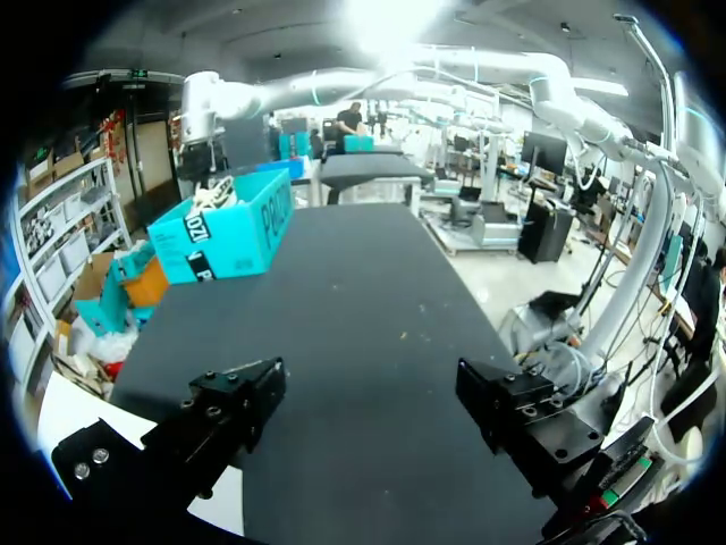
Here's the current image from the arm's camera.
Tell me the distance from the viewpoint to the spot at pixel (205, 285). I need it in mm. 445 millimetres.
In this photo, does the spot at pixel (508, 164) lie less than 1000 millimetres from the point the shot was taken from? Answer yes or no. No.
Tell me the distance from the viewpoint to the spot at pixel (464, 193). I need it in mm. 2259 millimetres.
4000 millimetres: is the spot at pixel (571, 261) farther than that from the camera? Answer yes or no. No.
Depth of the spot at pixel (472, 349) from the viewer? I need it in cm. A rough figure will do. 32 centimetres.
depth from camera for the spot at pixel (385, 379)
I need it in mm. 286 millimetres.
